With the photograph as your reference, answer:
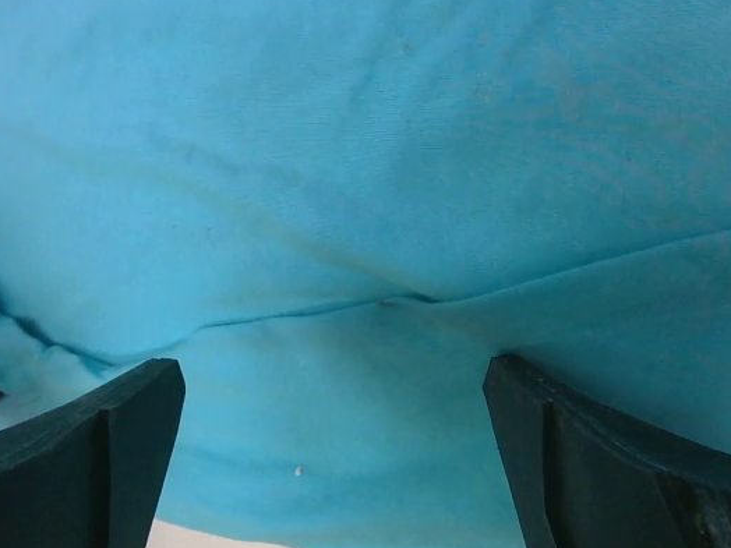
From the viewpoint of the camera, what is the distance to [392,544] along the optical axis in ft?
0.63

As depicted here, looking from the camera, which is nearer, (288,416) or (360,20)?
(360,20)

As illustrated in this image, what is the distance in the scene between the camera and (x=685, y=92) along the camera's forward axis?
109mm

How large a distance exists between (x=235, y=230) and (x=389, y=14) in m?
0.09

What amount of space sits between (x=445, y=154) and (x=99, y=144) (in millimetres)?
142

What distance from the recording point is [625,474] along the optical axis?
7.5 cm

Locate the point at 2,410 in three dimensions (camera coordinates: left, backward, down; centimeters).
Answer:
(21.8, -31.8, 8.2)

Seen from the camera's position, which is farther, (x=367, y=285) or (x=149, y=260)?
(x=149, y=260)

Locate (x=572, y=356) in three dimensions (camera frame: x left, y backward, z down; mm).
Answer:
(-52, -136, 21)

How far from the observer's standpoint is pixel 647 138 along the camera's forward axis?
114mm

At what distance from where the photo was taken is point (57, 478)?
85 mm

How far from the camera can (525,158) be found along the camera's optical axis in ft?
0.42

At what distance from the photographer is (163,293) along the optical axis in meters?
0.21

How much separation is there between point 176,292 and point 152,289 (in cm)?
1.4

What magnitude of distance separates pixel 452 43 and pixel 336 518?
165 mm

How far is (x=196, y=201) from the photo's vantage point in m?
0.19

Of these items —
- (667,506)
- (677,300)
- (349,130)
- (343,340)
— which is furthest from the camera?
(343,340)

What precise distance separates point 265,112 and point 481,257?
0.08m

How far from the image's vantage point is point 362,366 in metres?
0.17

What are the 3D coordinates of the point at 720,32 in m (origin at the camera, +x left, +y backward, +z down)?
(-0.066, -0.103, -0.045)

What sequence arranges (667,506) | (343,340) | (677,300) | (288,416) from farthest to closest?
(288,416) > (343,340) > (677,300) > (667,506)

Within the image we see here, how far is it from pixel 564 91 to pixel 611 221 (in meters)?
0.03

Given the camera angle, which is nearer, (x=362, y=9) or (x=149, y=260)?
(x=362, y=9)
